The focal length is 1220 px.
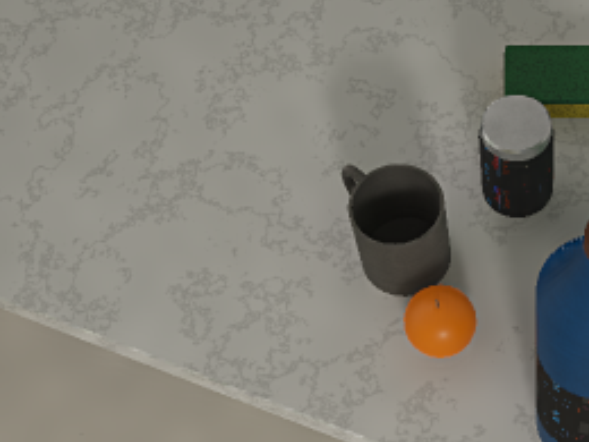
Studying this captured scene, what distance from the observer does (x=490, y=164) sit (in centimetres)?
101.7

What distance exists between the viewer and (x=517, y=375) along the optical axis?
3.295 ft

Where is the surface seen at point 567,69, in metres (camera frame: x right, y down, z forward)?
(0.252, -0.141, 1.115)

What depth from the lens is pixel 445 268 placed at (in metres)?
1.05

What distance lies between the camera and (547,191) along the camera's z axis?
105.5cm

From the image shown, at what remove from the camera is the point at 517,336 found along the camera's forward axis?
102.2cm

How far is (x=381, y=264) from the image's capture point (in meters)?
1.02

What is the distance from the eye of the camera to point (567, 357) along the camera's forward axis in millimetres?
780

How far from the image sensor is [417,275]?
1.03m

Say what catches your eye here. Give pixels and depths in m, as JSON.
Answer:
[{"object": "sponge", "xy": [562, 78], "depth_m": 1.110}]
